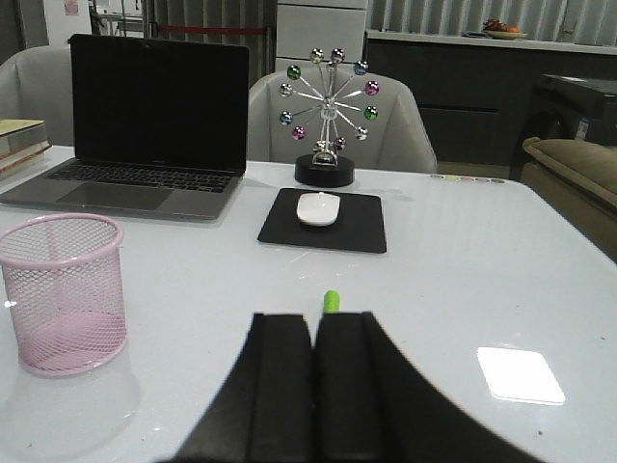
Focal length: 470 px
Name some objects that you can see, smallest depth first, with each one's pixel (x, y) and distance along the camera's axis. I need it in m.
1. pink mesh basket: [62, 276]; 0.329 m
2. green marker: [332, 298]; 0.450 m
3. white computer mouse: [317, 208]; 0.645 m
4. black mouse pad: [359, 226]; 0.650 m
5. colorful ball sculpture: [331, 107]; 0.777 m
6. book: [32, 154]; 0.799 m
7. laptop: [161, 125]; 0.812 m
8. gray chair: [397, 139]; 0.993 m
9. gray chair: [36, 82]; 1.154 m
10. brown cushion: [591, 167]; 1.340 m

